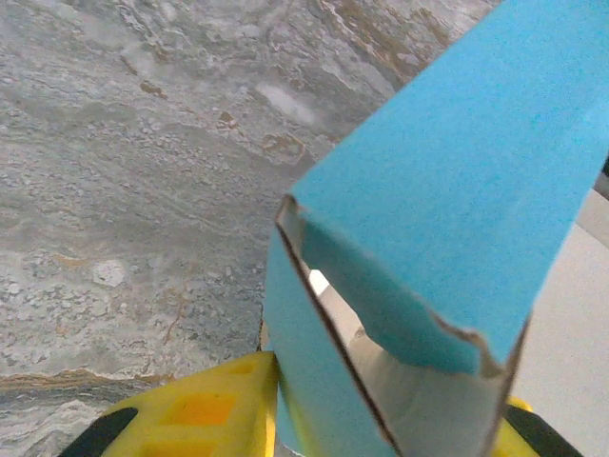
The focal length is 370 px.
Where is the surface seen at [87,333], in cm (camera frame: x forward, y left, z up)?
(13.2, 7.9, -3.7)

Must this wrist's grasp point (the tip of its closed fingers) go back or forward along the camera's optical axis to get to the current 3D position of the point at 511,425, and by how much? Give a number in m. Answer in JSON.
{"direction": "back", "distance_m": 0.036}

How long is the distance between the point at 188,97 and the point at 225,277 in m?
0.084

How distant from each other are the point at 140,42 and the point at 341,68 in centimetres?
10.4

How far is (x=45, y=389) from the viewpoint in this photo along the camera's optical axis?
12.3cm

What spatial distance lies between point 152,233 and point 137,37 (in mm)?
93

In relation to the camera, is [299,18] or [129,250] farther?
[299,18]

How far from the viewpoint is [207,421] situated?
62mm

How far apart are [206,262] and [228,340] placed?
3.3 cm

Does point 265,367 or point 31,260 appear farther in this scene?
point 31,260

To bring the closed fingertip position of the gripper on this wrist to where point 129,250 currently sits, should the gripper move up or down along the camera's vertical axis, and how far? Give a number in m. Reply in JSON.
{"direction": "up", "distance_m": 0.027}

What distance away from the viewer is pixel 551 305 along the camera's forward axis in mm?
225

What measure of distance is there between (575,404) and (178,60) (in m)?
0.281

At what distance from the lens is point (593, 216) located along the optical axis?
0.260m

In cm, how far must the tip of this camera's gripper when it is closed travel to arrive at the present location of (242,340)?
6.6

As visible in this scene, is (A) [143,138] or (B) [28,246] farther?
(A) [143,138]

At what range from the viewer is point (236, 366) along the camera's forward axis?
0.262 feet

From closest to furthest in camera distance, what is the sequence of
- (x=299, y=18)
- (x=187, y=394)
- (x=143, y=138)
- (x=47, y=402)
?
(x=187, y=394)
(x=47, y=402)
(x=143, y=138)
(x=299, y=18)

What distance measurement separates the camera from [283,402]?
3.62 inches

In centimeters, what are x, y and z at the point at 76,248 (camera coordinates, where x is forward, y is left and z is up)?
(13.7, 8.6, -0.7)

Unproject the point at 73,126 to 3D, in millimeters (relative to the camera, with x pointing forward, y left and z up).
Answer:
(148, 94, 41)

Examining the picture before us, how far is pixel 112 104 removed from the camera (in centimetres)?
15.6

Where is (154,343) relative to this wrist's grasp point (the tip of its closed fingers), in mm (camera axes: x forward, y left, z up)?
(46, 59, -8)

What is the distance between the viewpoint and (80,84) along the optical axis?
0.504 feet

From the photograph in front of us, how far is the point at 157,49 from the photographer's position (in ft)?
0.561

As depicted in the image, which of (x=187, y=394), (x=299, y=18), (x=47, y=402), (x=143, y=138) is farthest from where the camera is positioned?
(x=299, y=18)

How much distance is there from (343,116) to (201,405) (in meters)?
0.167
